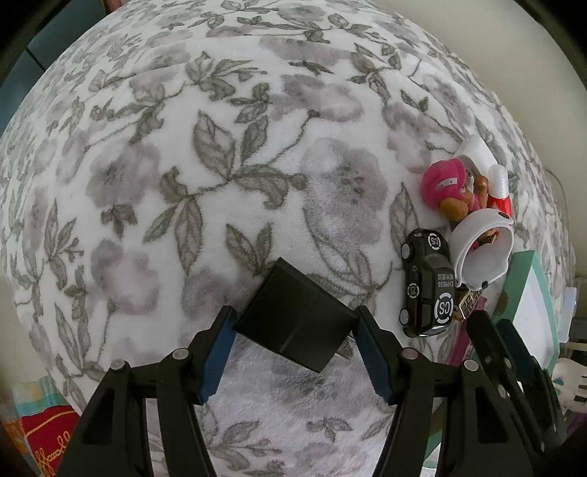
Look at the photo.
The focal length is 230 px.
Prompt: Depth of the point at x=462, y=126 from the viewer in cm? Just the number.
Response: 16.0

Prompt: Depth of the point at x=393, y=321 from the viewer in cm? Just the number.
Response: 13.6

Prompt: Is the point at x=247, y=127 out past 30cm from the camera? Reply YES or NO.
Response: NO

Prompt: Can you tell how far the point at x=394, y=201 is from the camera in cm? Just the number.
Response: 14.3

Prompt: distance camera the point at x=367, y=387
[cm] Just the number.
Response: 13.1

Prompt: So how far away from us is the point at x=311, y=167 in this picture in cm? Just the number.
Response: 13.8

